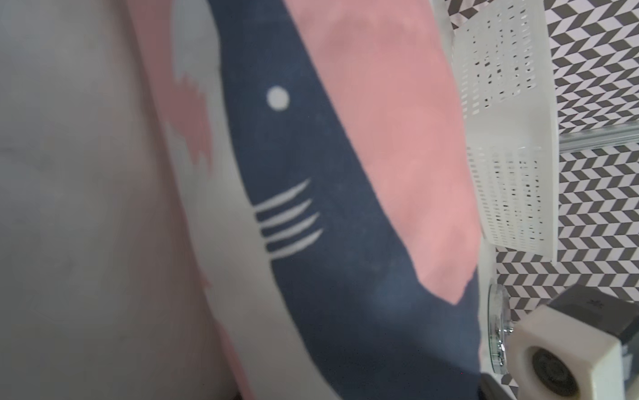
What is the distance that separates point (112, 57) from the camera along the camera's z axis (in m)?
0.065

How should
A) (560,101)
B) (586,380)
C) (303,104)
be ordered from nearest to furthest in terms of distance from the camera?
(303,104), (586,380), (560,101)

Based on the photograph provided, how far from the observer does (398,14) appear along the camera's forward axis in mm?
63

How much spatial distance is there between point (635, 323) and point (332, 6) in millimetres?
150

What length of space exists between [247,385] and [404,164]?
55 millimetres

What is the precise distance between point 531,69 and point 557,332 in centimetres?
28.6

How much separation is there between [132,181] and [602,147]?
0.884 meters

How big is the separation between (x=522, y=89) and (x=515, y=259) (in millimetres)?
577

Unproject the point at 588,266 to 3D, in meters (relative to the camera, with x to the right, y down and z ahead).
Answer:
(0.611, 0.140, 0.640)

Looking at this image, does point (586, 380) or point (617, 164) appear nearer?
point (586, 380)

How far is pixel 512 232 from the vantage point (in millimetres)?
446

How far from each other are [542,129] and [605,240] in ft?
1.794

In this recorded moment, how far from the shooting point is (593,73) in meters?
0.495

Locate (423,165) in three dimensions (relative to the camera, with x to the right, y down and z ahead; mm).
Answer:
(23, -7, 64)

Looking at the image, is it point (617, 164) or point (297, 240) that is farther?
point (617, 164)

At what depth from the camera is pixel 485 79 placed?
340 millimetres

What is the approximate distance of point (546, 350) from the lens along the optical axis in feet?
0.370

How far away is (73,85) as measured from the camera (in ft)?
0.196

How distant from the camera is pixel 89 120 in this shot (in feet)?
0.202

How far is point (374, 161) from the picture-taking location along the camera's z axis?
0.195 feet

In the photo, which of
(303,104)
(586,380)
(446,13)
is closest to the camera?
(303,104)

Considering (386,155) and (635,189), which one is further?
(635,189)

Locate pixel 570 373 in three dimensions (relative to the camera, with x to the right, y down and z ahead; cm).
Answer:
(9.3, 6.0, 10.5)
